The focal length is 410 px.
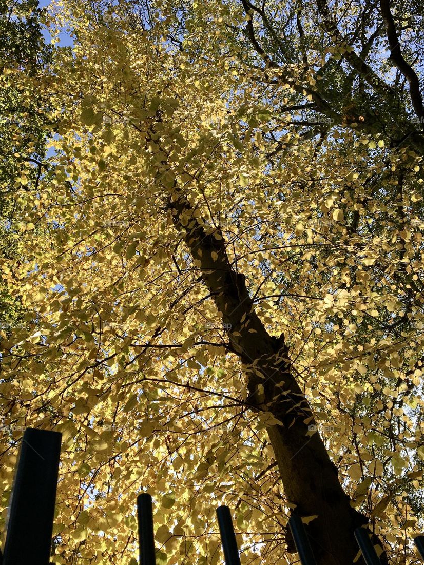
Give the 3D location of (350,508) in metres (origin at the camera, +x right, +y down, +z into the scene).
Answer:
(0.89, 1.44, 2.55)

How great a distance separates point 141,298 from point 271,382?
2056mm

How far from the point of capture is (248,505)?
10.3 ft

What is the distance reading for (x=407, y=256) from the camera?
661 centimetres

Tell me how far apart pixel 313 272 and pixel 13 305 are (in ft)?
22.0

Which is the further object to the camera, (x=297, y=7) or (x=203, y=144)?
(x=297, y=7)

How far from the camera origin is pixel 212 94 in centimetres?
723

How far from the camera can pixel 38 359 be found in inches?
125

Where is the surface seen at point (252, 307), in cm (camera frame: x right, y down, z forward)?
(38, 23, 374)

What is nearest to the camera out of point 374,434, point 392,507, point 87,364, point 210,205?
point 374,434

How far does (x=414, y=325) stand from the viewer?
158 inches

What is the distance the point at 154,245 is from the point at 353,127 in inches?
218

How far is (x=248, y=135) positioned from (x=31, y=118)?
23.3 feet

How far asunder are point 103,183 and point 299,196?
9.80 ft

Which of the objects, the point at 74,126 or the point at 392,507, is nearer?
the point at 392,507

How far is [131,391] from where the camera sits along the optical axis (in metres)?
3.23

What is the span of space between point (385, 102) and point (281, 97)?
6.96 ft

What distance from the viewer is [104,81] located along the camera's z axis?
6764 millimetres

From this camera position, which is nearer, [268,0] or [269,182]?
[269,182]

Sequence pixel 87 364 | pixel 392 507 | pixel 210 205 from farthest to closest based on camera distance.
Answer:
pixel 210 205
pixel 392 507
pixel 87 364

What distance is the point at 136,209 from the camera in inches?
145

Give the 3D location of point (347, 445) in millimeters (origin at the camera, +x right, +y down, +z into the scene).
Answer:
(1280, 1546, 3797)

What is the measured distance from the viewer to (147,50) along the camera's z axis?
681 cm
